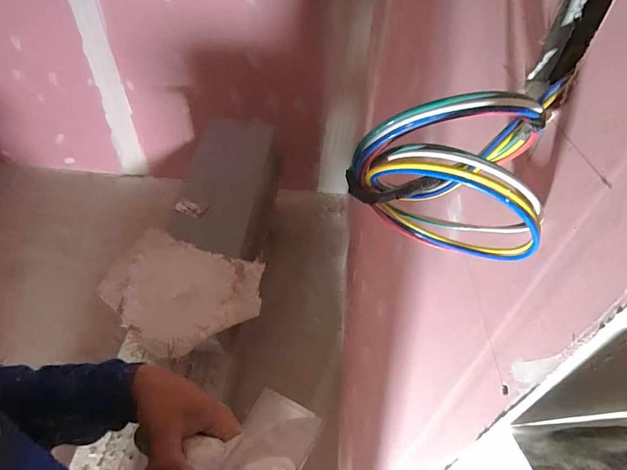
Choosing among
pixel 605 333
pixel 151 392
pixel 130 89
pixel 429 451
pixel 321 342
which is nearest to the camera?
pixel 605 333

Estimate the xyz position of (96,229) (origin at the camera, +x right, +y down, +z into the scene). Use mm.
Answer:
(-1228, -32, 2119)

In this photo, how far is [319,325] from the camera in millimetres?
1791

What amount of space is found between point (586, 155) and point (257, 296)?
44.20 inches

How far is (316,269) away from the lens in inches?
85.57

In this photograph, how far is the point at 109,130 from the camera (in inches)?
83.95

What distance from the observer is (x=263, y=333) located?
1.842 m

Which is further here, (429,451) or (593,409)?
(429,451)

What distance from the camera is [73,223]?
2135mm

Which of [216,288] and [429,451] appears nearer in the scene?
[429,451]

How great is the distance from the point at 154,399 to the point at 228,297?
896 millimetres

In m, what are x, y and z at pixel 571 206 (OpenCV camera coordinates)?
(0.145, -0.016, 0.206)

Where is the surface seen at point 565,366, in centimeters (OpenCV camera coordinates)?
(13.9, 7.2, 20.2)

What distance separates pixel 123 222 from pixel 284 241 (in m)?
0.944

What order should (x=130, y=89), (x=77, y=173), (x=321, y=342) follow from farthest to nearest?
1. (x=77, y=173)
2. (x=130, y=89)
3. (x=321, y=342)

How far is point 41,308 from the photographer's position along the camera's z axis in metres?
1.893

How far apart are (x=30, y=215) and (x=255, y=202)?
124.5 centimetres

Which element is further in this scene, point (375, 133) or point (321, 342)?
point (321, 342)

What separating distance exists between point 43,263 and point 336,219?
157.4 centimetres

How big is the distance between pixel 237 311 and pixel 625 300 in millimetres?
1137

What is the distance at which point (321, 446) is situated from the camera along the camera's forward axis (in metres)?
1.374

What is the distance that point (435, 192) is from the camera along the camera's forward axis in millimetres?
270

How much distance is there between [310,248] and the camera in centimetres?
227.1
